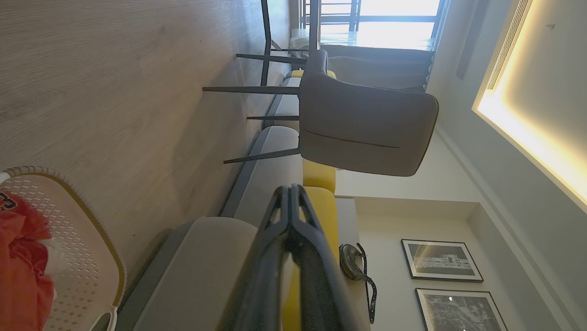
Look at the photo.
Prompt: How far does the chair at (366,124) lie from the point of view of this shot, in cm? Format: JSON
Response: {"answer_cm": 97.7}

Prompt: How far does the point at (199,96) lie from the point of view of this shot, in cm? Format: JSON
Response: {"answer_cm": 98.9}

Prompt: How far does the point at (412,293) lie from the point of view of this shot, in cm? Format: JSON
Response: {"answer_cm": 206.8}

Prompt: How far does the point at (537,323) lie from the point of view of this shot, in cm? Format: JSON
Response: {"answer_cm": 173.4}

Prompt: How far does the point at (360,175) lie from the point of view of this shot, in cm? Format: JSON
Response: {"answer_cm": 295.7}

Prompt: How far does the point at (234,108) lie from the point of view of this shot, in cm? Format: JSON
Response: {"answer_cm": 138.2}

